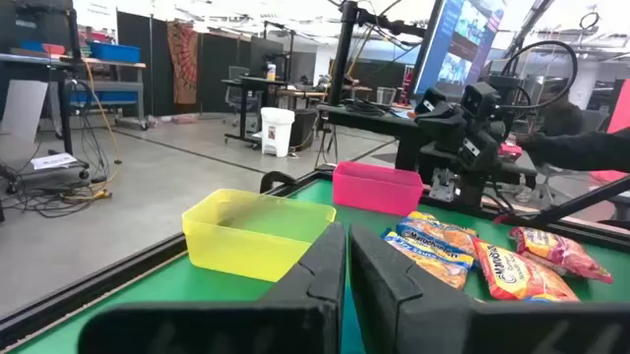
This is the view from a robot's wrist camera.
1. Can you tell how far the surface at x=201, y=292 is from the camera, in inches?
14.3 in
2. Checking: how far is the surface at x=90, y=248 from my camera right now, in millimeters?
1869 mm
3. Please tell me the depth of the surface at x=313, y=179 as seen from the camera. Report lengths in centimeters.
80.5 cm
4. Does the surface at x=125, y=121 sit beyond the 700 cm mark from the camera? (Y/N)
N
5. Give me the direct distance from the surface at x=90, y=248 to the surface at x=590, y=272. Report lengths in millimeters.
2260 mm
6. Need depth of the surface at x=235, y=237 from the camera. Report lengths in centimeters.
37.7 cm
